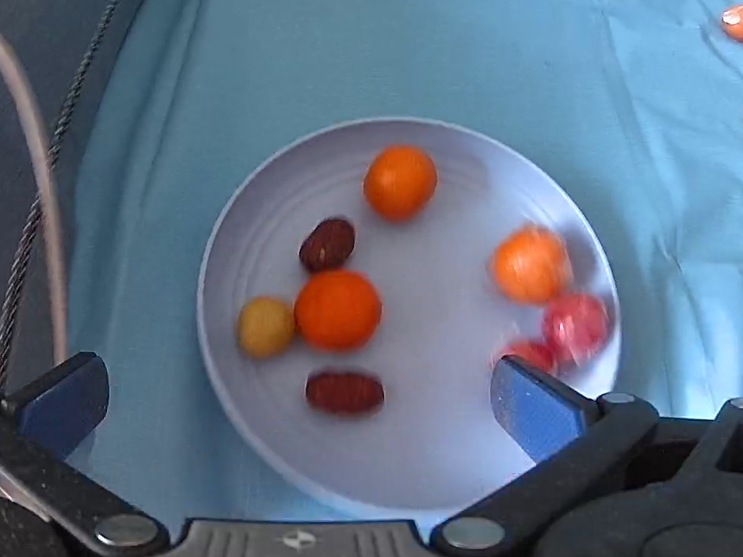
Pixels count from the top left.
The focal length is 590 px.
<question>narrower than 6 cm, the small yellow fruit @ (265, 322)? Return a boolean.</question>
<answer>true</answer>
<question>camera to the wrinkled dark red date @ (344, 393) distance pls
Report lengths in centimetres. No need to be exact. Digits only.</question>
<answer>24</answer>
